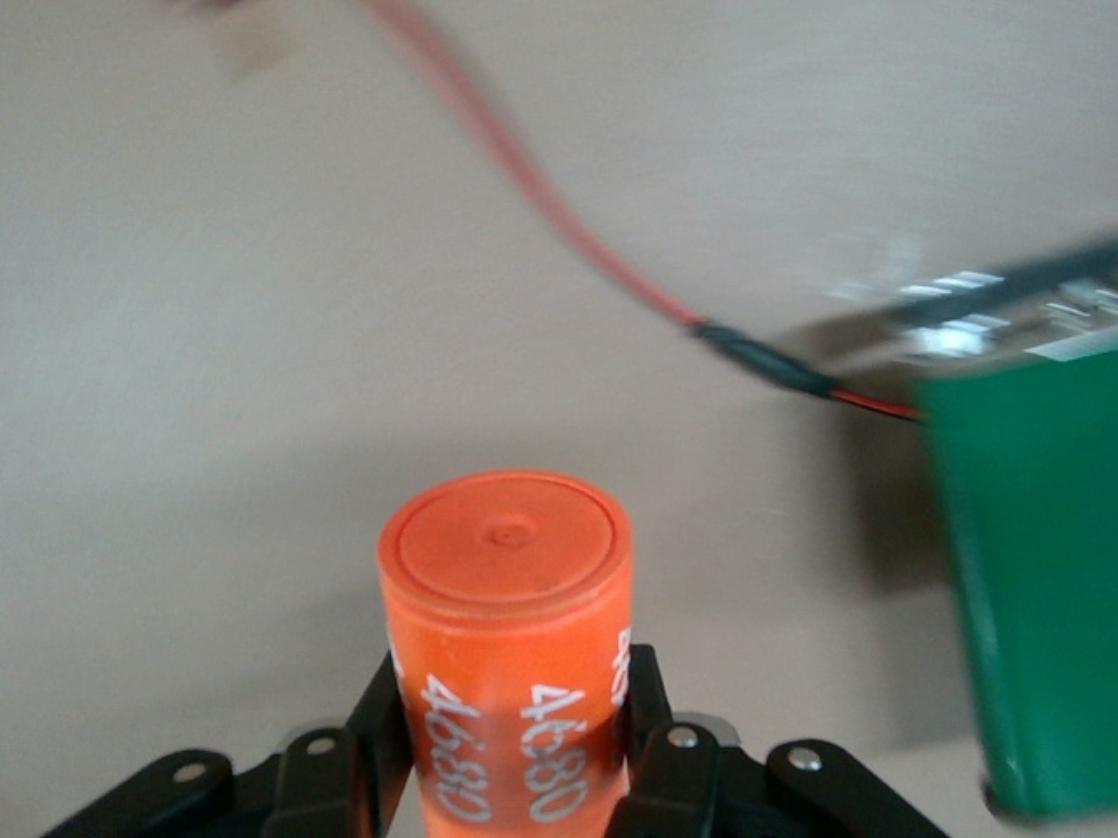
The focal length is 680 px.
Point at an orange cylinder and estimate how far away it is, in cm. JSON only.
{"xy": [507, 566], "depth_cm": 11.9}
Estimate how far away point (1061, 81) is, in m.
0.241
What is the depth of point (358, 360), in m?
0.270
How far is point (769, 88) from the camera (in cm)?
24.6
